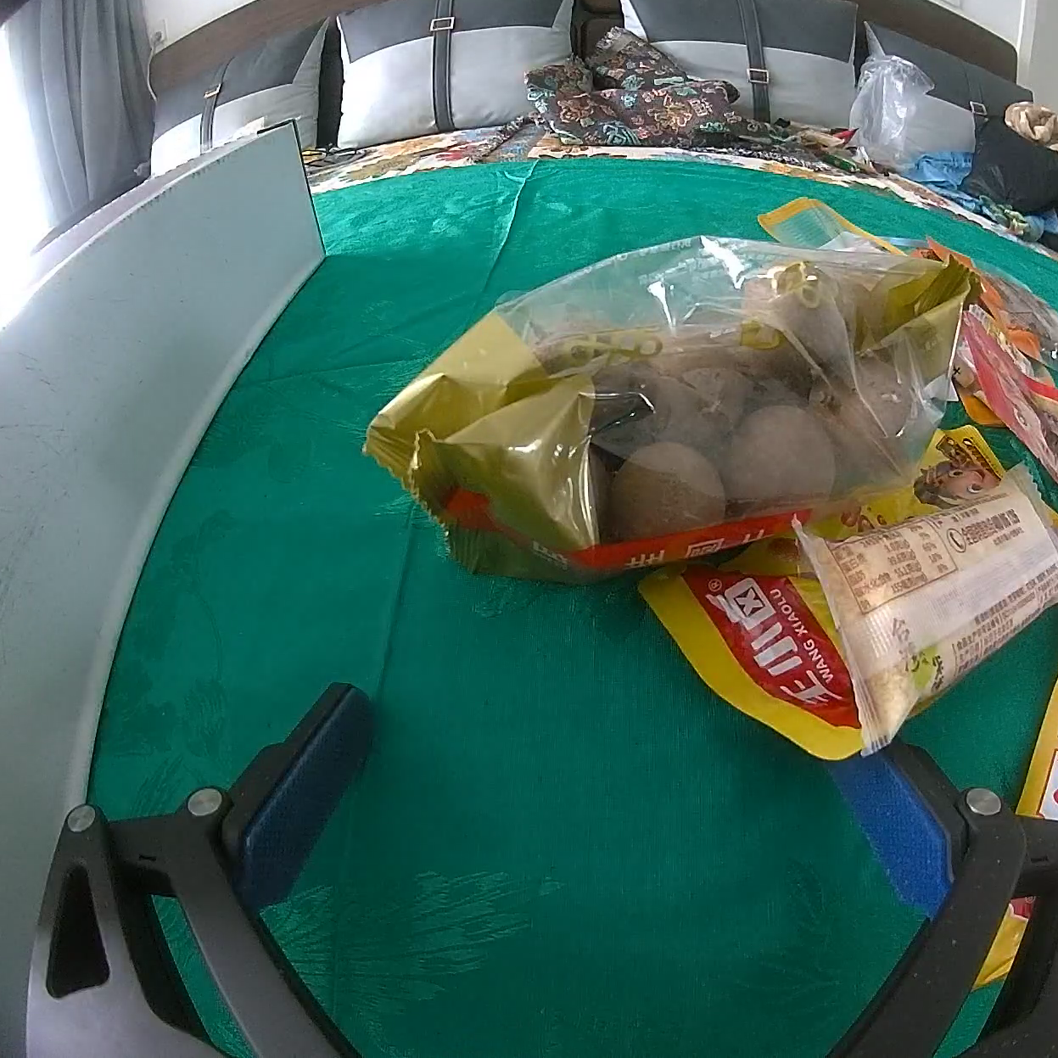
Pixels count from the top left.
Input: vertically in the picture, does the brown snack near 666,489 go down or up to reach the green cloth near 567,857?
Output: Down.
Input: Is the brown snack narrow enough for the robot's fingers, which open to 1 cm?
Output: No.
